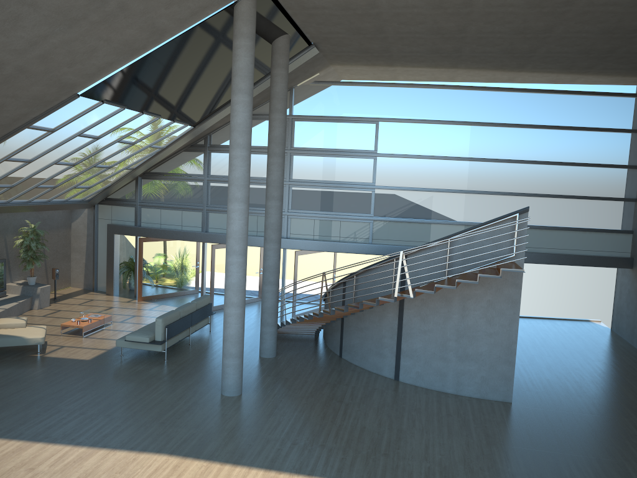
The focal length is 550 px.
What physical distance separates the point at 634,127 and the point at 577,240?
11.2ft

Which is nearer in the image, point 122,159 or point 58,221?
point 122,159

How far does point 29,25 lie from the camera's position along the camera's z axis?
7380 millimetres

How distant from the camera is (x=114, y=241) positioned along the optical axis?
57.2 ft

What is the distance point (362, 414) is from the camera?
9.36 m

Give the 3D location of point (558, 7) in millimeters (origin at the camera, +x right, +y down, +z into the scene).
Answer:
(4174, -4033, 9601)

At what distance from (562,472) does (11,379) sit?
9.40 m

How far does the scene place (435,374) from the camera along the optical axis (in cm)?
1064

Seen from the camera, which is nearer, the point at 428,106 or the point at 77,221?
the point at 428,106

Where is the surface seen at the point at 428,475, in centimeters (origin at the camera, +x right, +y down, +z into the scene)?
(149, 320, 747)

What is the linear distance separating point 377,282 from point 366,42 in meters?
5.49

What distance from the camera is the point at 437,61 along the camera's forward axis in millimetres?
14114

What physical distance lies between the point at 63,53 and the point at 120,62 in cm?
122

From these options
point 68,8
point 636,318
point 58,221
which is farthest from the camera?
point 58,221

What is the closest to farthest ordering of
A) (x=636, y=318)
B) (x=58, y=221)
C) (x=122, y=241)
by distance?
(x=636, y=318) < (x=58, y=221) < (x=122, y=241)

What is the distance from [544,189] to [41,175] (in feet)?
42.7

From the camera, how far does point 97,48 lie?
8731 mm

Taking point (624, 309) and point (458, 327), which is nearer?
point (458, 327)

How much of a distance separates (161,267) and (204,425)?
31.4ft

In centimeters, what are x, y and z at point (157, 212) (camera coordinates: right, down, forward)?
(-497, -82, 1705)

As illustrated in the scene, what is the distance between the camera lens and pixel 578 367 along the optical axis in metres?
12.6

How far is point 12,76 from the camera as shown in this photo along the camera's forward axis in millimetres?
8393

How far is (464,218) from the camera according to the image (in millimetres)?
15394
